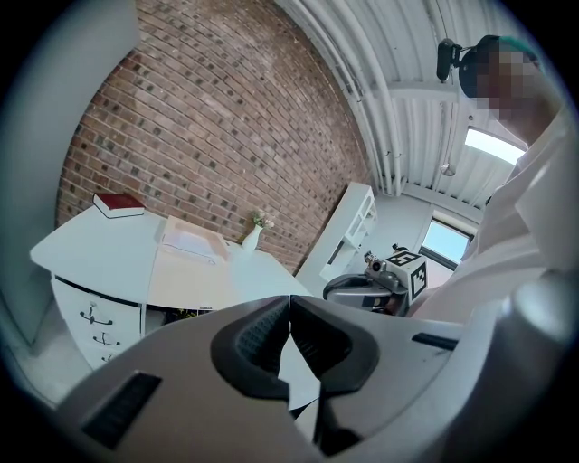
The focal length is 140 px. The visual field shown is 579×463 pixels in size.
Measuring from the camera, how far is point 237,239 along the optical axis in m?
1.056

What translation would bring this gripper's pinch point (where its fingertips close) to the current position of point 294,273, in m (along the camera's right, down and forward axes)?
(0.078, 0.524, 1.679)

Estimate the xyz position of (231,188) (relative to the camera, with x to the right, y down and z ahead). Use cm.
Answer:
(-38.9, -29.0, 87.4)

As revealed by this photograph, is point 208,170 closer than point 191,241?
No

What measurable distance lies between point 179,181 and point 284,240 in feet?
3.427

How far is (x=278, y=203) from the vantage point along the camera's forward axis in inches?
46.17

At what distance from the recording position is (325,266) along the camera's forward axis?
5.159 ft

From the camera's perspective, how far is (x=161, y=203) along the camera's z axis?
62.9cm

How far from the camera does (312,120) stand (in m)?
1.028

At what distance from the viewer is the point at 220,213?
2.931 ft

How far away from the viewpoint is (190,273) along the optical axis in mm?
437

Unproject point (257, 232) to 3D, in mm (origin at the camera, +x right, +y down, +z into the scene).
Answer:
(-237, 16, 1039)

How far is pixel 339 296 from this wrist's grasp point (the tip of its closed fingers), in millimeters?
109

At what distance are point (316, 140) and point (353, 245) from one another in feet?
4.812

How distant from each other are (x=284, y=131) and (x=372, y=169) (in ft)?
6.460

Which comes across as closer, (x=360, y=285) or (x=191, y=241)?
(x=360, y=285)

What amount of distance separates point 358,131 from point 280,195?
1493 mm

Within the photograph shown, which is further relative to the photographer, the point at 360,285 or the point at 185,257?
the point at 185,257

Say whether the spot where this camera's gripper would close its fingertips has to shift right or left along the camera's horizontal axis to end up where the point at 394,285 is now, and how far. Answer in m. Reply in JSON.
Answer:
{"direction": "right", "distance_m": 0.165}

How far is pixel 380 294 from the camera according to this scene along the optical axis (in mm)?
177

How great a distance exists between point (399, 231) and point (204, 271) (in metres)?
3.007

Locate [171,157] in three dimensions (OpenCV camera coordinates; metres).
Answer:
(-0.652, -0.410, 0.573)

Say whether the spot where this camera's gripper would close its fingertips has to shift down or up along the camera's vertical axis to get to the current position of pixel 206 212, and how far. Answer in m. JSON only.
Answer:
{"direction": "up", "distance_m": 0.179}

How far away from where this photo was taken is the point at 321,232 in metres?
1.810

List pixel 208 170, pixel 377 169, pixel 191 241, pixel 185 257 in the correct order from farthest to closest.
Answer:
pixel 377 169, pixel 208 170, pixel 191 241, pixel 185 257

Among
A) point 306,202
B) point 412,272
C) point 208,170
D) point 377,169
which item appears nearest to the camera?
point 412,272

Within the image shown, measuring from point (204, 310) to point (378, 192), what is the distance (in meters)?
3.380
